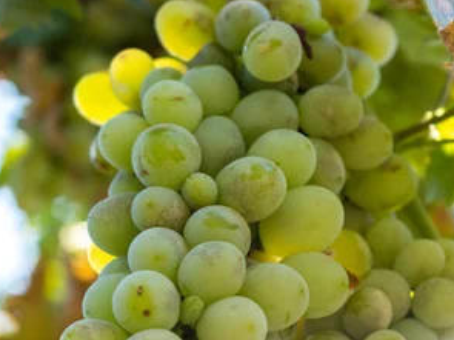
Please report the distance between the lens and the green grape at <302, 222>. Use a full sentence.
Relative to the camera, the green grape at <302, 222> sits at a depth of 35.0 centimeters.
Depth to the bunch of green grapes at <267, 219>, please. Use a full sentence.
The camera is separated from the bunch of green grapes at <267, 219> by 35.7 centimeters.
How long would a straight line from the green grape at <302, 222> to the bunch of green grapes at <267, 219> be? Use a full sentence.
The distance of the green grape at <302, 222> from the bunch of green grapes at <267, 219> is about 1.1 centimeters.
